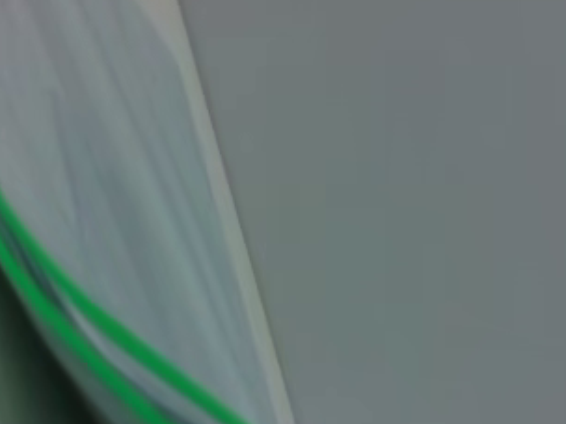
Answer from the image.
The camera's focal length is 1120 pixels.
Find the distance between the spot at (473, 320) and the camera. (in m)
0.464 meters, roughly.

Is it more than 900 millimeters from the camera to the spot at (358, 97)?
No.

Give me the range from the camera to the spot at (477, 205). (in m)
Estimated at 0.476 meters.

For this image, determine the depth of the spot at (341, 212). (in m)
Estimated at 0.489 meters.

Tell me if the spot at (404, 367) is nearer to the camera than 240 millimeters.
No.

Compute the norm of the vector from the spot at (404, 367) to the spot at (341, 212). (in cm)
I'd say 7.2 centimeters.

